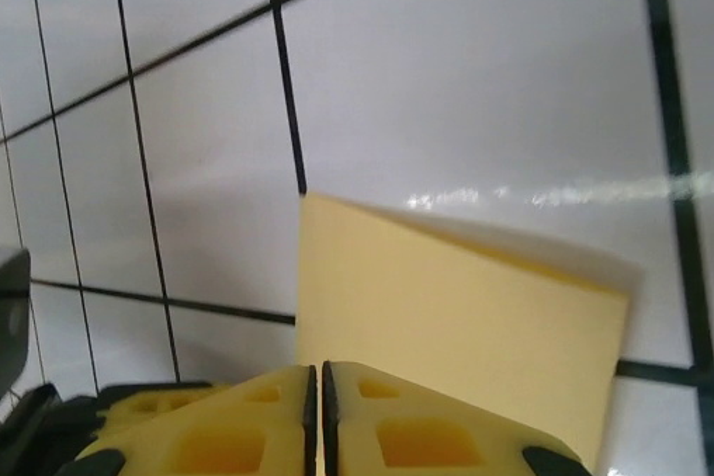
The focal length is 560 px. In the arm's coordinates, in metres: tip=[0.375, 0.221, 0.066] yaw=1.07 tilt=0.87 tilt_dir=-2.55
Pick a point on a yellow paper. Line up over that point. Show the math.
Yellow paper: at (498, 329)
Where the gripper would land: (489, 313)
Error right in the image ~ 0.002 m
Error up in the image ~ -0.004 m
Image right, in the arm's axes = (cos(yaw), sin(yaw)) = (cos(1.07), sin(1.07)) = (0.480, 0.877)
Image up, in the arm's axes = (-sin(yaw), cos(yaw)) = (-0.877, 0.480)
Move = error right * image right + error up * image up = 0.002 * (0.480, 0.877) + (-0.004) * (-0.877, 0.480) = (0.004, 0.000) m
New position = tip + move = (0.375, 0.221) + (0.004, 0.000) = (0.379, 0.221) m
Length of the move = sqrt(0.004**2 + 0.000**2) = 0.004 m
Lined up already (within 0.02 m)? 0.004 < 0.02, so yes
